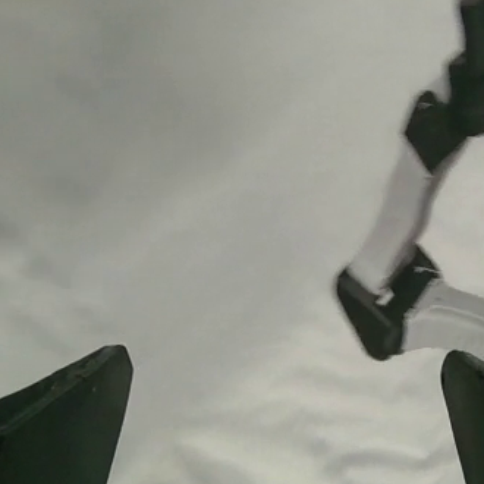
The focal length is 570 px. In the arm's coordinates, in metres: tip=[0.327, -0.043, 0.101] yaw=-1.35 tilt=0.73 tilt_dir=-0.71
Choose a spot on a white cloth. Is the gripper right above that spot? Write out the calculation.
White cloth: pixel (96, 141)
Going straight down, the gripper lands at: (144, 256)
Error right in the picture ≈ -0.013 m
Error up in the picture ≈ 0.044 m
Picture right, in the arm's axes = (cos(yaw), sin(yaw)) = (cos(-1.35), sin(-1.35)) = (0.219, -0.976)
Picture up, in the arm's axes = (-sin(yaw), cos(yaw)) = (0.976, 0.219)
Move = error right · picture right + error up · picture up = -0.013 · (0.219, -0.976) + 0.044 · (0.976, 0.219) = (0.040, 0.022) m
Target = tip + move = (0.327, -0.043) + (0.040, 0.022) = (0.367, -0.021) m
Distance to move = √(0.040² + 0.022²) = 0.046 m
Lined up (within 0.02 m)? 0.046 ≥ 0.02, so no
